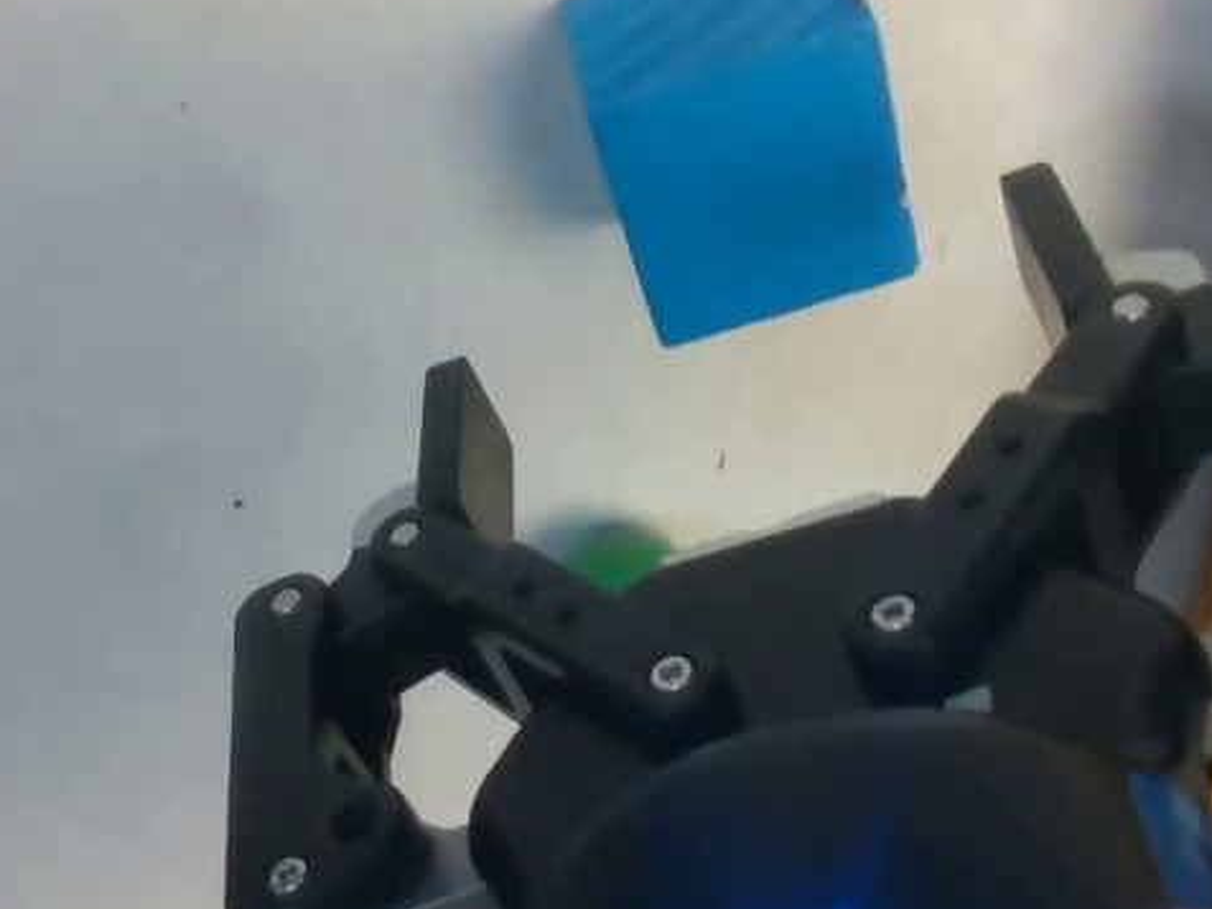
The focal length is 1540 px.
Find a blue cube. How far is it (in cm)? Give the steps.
Location: (742, 128)
Edges: (607, 178), (890, 85)
Size in the image = sqrt((890 - 607)^2 + (178 - 85)^2) = 298 px
Physical size: about 4.9 cm
Depth = focal length * physical size / size in the image = 1540 * 4.9 / 298 = 25.3 cm
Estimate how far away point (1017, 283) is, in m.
0.339
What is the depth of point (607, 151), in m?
0.260
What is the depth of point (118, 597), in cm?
37.9
